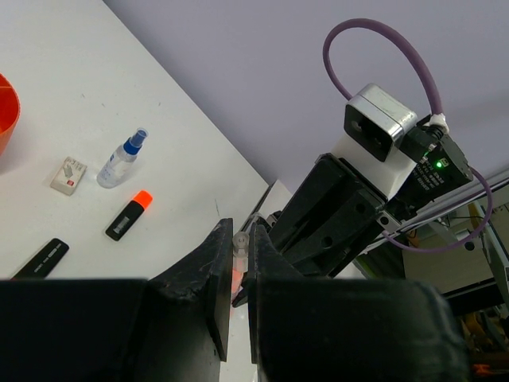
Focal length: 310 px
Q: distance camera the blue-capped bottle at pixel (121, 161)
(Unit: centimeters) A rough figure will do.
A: 47 centimeters
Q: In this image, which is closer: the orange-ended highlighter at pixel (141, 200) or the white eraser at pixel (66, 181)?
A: The white eraser
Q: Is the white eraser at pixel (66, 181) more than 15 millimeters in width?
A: Yes
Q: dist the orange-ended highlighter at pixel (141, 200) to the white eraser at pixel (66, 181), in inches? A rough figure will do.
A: 5 inches
